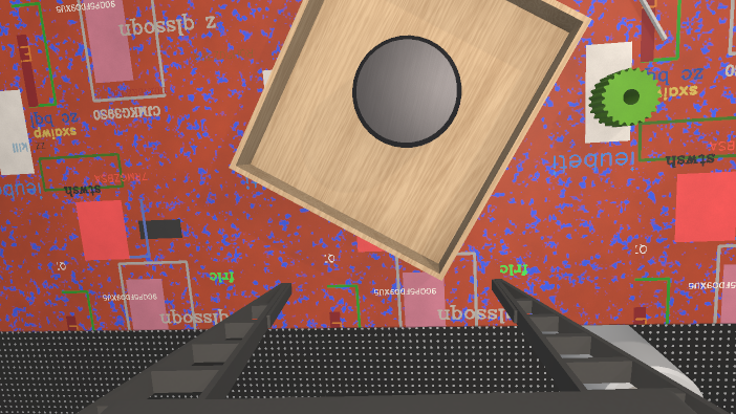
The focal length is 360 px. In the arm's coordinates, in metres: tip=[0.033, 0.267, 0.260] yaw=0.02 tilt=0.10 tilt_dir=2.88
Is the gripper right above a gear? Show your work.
Gear: at (634, 96)
Where the gripper would land: (409, 208)
Gap right in the picture: about 0.178 m
Gap up in the picture: about 0.091 m
Picture right, in the arm's axes = (cos(yaw), sin(yaw)) = (cos(0.02), sin(0.02)) = (1.000, 0.020)
Picture up, in the arm's axes = (-sin(yaw), cos(yaw)) = (-0.020, 1.000)
Move = gap right * picture right + gap up * picture up = 0.178 * (1.000, 0.020) + 0.091 * (-0.020, 1.000) = (0.176, 0.095) m
New position = tip + move = (0.033, 0.267) + (0.176, 0.095) = (0.209, 0.362) m
Length of the move = sqrt(0.176^2 + 0.095^2) = 0.200 m
Lined up (within 0.02 m)? 0.200 >= 0.02, so no
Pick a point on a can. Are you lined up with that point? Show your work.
Can: at (407, 91)
Where the gripper would land: (409, 208)
Gap right in the picture: about 0.000 m
Gap up in the picture: about 0.097 m
Picture right, in the arm's axes = (cos(yaw), sin(yaw)) = (cos(0.02), sin(0.02)) = (1.000, 0.020)
Picture up, in the arm's axes = (-sin(yaw), cos(yaw)) = (-0.020, 1.000)
Move = gap right * picture right + gap up * picture up = 0.000 * (1.000, 0.020) + 0.097 * (-0.020, 1.000) = (-0.002, 0.097) m
New position = tip + move = (0.033, 0.267) + (-0.002, 0.097) = (0.031, 0.364) m
Length of the move = sqrt((-0.002)^2 + 0.097^2) = 0.097 m
Lined up (within 0.02 m)? 0.097 >= 0.02, so no
